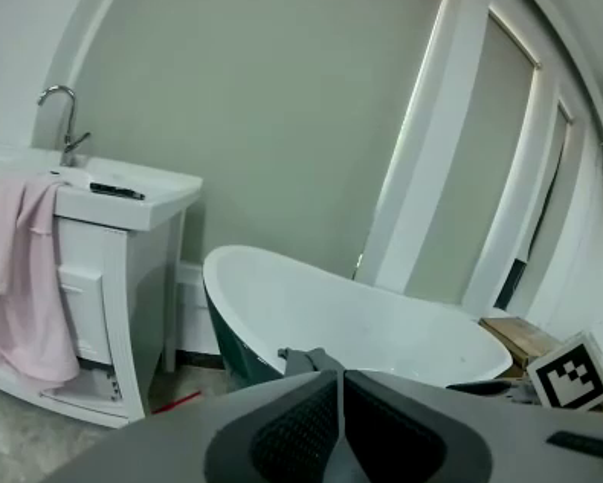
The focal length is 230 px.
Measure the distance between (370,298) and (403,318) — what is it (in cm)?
24.2

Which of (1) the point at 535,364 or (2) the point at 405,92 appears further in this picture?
(2) the point at 405,92

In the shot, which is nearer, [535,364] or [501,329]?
[535,364]

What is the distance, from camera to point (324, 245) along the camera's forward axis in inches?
43.11

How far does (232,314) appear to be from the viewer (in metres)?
0.344

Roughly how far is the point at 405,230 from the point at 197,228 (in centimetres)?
90.7

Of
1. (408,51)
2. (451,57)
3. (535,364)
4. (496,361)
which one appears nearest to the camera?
(535,364)

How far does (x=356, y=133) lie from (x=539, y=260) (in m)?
2.022

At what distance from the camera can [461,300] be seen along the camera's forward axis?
1409 mm

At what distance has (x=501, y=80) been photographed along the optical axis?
1.002 m

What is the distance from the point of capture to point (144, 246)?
0.455 m

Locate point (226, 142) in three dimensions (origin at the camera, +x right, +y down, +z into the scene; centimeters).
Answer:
(-30.2, -39.1, 88.7)

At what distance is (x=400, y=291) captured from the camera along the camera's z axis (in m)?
1.075

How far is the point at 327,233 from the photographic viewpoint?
108.1cm

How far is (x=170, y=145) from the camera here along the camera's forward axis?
839mm

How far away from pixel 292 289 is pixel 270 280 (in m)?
0.102

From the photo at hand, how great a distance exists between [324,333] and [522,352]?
934mm

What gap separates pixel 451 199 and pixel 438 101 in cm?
56.0

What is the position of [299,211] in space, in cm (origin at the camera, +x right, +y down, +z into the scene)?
(-0.8, -13.2, 102.5)

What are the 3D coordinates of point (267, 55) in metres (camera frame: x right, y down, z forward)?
(-0.158, -0.754, 0.817)

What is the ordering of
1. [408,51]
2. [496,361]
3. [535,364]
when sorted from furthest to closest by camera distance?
[408,51]
[496,361]
[535,364]

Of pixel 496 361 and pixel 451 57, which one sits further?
pixel 451 57

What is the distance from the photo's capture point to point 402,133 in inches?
40.08
